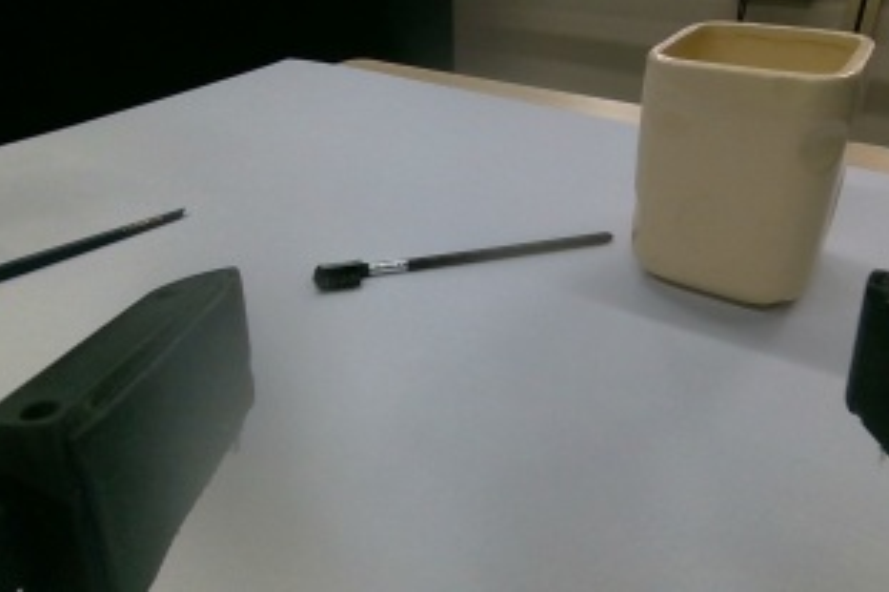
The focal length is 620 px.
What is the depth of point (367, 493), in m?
0.213
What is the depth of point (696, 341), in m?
0.272
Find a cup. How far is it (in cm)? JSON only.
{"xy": [750, 84], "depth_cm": 23.7}
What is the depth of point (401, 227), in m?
0.371
